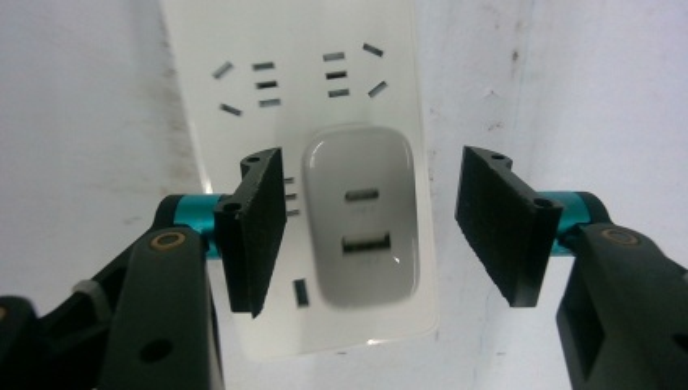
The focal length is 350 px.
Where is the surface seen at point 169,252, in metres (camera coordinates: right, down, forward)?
(-0.035, 0.011, 0.071)

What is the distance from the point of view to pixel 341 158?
0.13 metres

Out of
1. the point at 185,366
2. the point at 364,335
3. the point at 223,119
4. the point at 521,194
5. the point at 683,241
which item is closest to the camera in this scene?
the point at 185,366

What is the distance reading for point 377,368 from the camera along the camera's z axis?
7.47 inches

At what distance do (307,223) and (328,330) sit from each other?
0.154 feet

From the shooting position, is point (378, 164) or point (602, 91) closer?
point (378, 164)

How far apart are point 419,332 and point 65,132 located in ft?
0.57

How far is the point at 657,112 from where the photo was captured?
0.17m

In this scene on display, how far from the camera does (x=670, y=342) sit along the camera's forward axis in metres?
0.05

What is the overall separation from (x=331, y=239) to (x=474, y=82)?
0.10 meters

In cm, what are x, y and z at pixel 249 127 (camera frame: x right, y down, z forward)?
(-3.4, -2.5, 12.8)

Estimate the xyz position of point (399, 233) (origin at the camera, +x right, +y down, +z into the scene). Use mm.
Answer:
(22, 14, 135)

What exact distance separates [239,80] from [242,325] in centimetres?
9.5

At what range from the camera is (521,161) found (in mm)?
168

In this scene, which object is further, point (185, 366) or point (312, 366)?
point (312, 366)

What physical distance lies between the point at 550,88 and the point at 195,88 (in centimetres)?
15.3

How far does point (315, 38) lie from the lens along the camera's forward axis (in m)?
0.12

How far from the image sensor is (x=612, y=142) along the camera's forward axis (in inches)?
6.64

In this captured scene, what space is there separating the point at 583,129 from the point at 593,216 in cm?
10.4

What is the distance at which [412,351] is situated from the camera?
189mm

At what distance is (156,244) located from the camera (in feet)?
0.24

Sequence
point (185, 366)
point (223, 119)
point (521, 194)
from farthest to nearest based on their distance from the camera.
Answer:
point (223, 119), point (521, 194), point (185, 366)

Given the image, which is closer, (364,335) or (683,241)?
(364,335)
